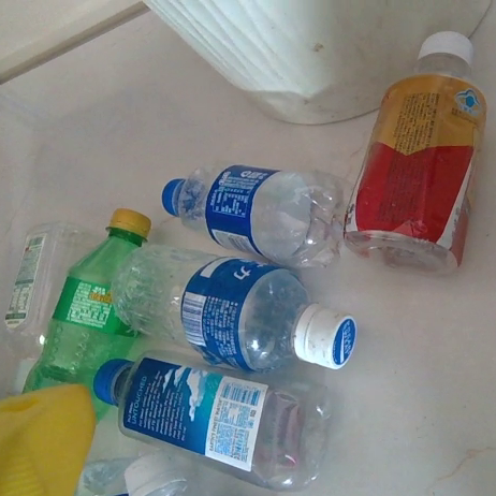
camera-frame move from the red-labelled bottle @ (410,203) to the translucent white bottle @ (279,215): 6.2 cm to the left, 0.2 cm down and 3.6 cm forward
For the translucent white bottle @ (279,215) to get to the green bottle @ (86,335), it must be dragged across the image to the left.
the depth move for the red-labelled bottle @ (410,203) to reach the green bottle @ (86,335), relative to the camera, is farther
